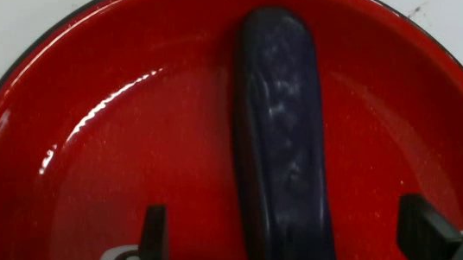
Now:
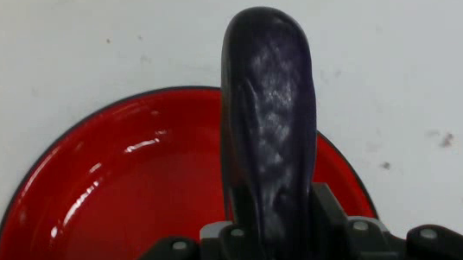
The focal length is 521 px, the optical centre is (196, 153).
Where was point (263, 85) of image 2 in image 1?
moved
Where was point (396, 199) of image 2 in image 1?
out of view
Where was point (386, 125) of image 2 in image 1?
out of view
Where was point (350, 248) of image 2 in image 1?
on the gripper
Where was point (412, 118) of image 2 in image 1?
out of view
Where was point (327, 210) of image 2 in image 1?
on the gripper
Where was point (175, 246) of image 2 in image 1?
on the gripper
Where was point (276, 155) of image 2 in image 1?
moved
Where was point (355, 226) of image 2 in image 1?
on the gripper
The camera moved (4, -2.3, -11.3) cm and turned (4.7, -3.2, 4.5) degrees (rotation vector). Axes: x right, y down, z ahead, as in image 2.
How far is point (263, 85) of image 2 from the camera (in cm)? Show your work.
Match in image 1: it moved, so can't triangulate
Estimated depth ≈ 18.3 cm
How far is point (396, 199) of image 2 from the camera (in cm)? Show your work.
Match in image 1: out of view, so can't triangulate
Estimated depth ≈ 36.2 cm
